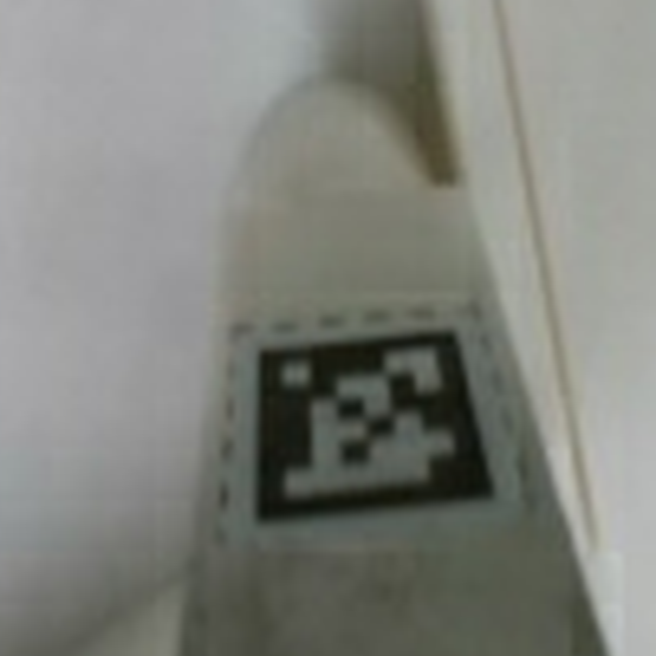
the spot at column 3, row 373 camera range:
15.5 cm
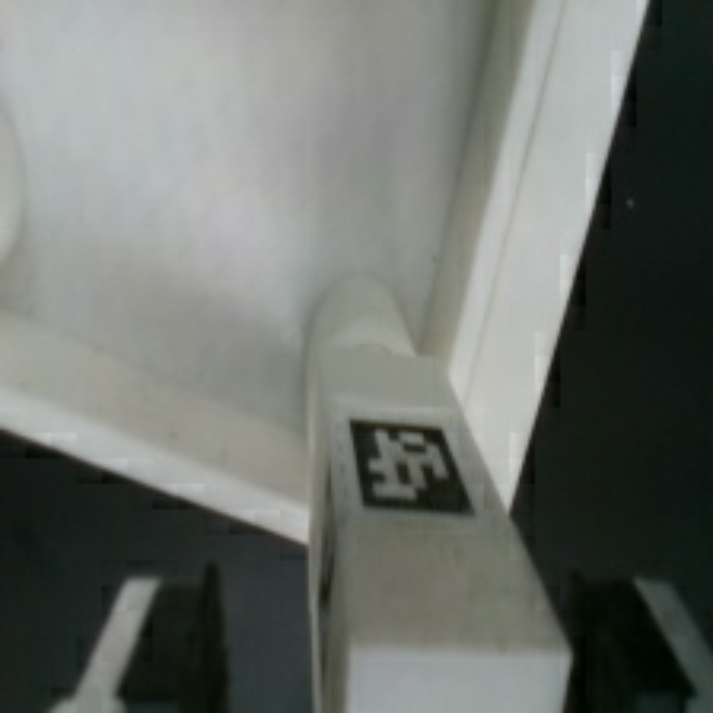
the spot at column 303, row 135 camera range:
14.0 cm
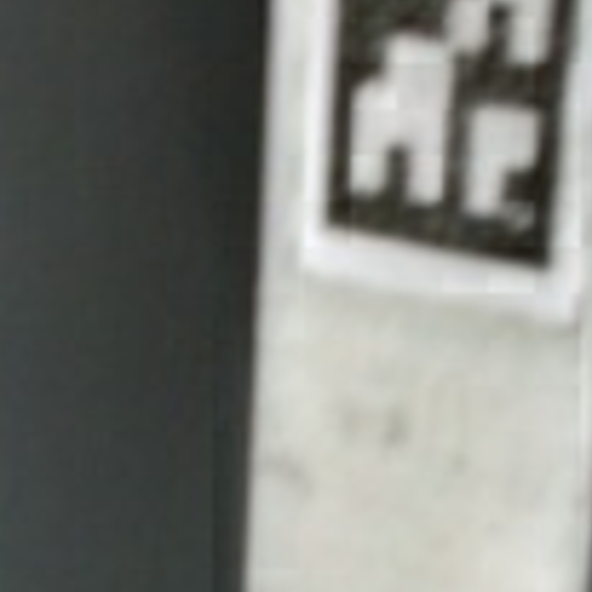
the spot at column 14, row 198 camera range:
10.8 cm
